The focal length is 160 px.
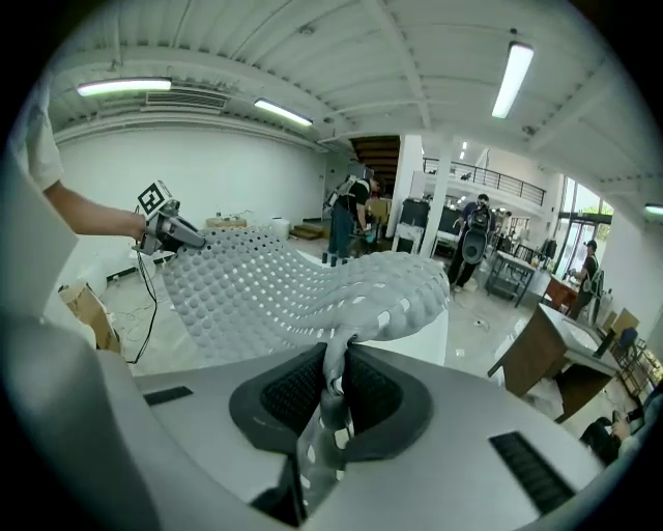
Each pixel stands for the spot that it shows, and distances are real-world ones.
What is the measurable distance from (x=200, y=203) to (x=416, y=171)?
5069 mm

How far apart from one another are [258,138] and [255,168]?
2.272 feet

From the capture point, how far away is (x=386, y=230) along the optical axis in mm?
3329

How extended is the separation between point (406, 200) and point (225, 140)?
12.675 ft

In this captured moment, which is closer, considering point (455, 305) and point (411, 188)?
point (455, 305)

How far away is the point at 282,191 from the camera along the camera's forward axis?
3.674m

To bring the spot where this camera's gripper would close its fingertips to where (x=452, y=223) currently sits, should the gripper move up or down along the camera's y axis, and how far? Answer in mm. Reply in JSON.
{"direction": "up", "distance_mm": 835}

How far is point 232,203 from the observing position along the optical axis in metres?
2.808

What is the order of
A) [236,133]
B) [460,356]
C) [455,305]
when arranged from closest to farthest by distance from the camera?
[460,356]
[455,305]
[236,133]

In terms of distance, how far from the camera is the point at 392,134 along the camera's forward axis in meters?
2.438

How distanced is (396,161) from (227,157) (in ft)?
12.329

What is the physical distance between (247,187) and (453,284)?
14.695ft

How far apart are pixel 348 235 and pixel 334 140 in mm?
2629

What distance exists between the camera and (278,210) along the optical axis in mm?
3796

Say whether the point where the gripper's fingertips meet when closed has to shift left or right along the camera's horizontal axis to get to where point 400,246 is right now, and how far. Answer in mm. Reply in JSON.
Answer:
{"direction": "right", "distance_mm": 1158}

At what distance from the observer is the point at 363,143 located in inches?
124.41

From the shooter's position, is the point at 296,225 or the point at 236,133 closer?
the point at 236,133

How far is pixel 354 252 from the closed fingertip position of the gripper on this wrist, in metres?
3.135

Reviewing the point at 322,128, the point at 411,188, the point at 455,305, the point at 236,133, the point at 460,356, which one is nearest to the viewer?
the point at 460,356

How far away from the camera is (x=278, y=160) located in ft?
10.636

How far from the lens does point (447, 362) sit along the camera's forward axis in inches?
41.10

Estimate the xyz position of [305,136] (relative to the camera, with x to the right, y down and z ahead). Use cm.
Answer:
(-74.6, -322.1, 317.4)

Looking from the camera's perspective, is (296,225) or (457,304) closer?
(457,304)

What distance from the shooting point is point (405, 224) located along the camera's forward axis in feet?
8.441

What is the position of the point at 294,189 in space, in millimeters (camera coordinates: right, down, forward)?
(-1110, -2113, 3953)

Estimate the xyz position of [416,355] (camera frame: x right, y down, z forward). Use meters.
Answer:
(0.346, 0.377, 0.563)

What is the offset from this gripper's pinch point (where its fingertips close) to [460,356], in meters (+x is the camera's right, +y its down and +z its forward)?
(1.160, 0.776, 0.976)
